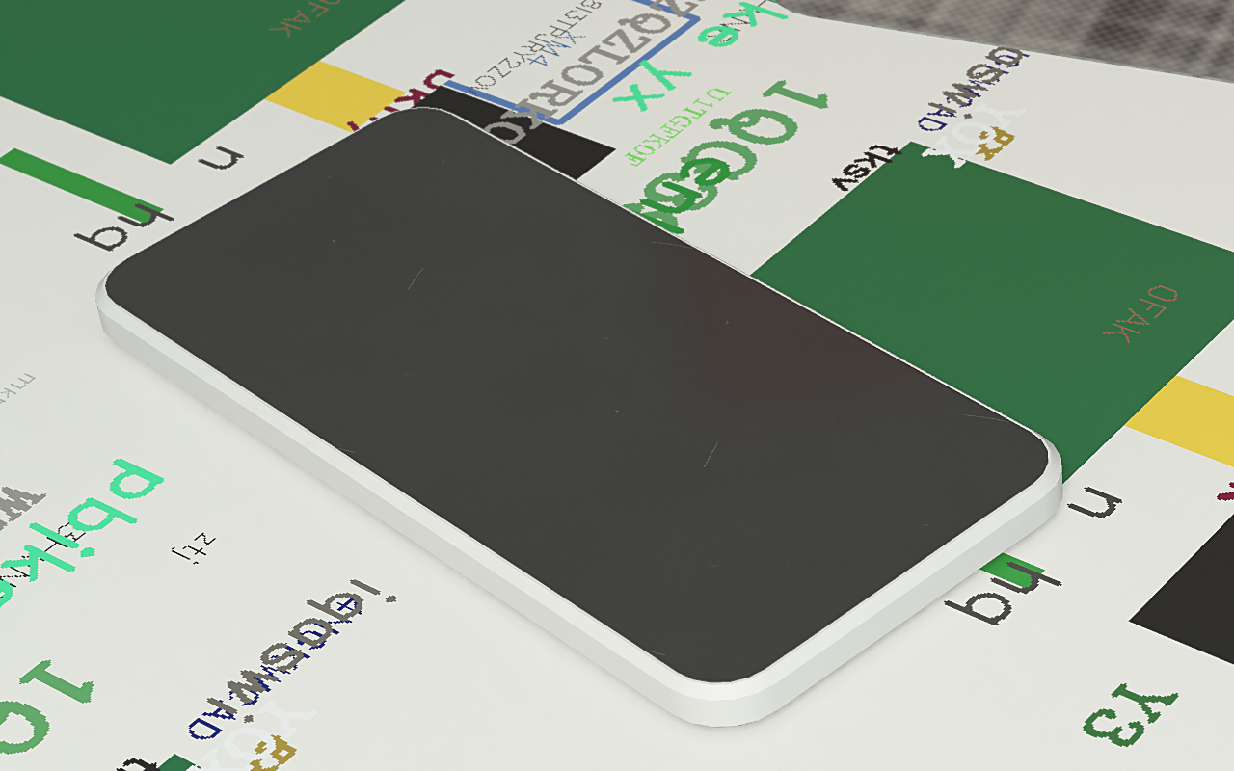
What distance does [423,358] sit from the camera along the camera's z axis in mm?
600

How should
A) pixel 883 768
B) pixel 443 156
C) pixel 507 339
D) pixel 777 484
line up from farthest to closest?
pixel 443 156 > pixel 507 339 > pixel 777 484 > pixel 883 768

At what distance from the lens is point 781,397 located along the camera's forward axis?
0.58 m

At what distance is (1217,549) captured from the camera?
0.56 m

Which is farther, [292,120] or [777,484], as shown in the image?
[292,120]

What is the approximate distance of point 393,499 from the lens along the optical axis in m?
0.57

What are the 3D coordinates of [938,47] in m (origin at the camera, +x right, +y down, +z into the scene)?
(0.057, -0.060, 0.673)

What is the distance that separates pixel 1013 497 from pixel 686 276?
79mm

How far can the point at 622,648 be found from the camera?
0.54 metres

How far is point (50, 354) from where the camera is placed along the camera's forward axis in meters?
0.62

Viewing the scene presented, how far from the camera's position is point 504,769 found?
53.3cm

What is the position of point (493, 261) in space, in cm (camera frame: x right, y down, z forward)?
(-2.0, -2.0, 61.9)

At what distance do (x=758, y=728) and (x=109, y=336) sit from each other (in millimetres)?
149

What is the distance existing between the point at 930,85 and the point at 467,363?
114 mm

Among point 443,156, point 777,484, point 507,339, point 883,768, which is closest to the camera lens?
point 883,768

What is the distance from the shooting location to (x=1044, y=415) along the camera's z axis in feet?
1.92

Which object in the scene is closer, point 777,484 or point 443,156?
point 777,484

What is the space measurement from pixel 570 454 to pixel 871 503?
0.05 meters

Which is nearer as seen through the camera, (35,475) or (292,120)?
(35,475)

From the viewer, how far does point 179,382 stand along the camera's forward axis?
611 mm

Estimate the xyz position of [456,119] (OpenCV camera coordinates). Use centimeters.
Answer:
(-2.8, -4.6, 65.5)

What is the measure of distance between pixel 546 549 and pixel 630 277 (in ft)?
0.23

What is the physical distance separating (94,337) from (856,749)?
16.6cm
